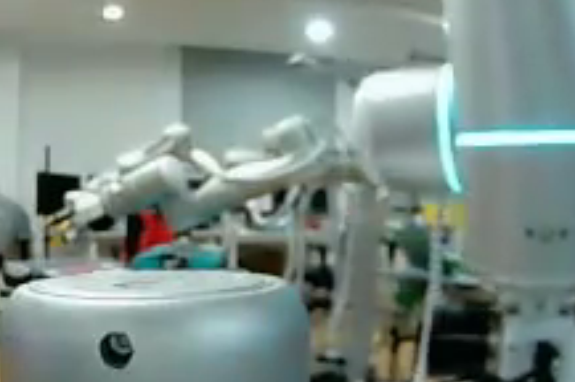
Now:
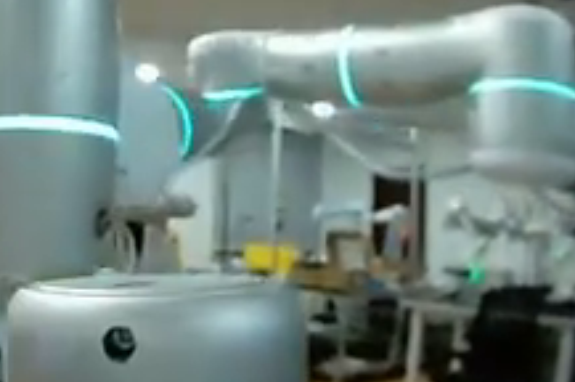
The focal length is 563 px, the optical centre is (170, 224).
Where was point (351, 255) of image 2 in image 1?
hidden
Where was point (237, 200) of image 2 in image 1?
hidden
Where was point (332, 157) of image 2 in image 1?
hidden
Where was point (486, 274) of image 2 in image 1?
out of view
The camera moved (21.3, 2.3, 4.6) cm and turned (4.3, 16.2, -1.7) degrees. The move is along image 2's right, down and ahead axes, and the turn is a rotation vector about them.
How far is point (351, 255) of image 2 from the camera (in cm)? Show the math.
Same point in image 1: hidden, so can't triangulate
Depth ≈ 422.1 cm
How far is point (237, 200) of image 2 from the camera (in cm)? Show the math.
Same point in image 1: hidden, so can't triangulate
Depth ≈ 484.8 cm
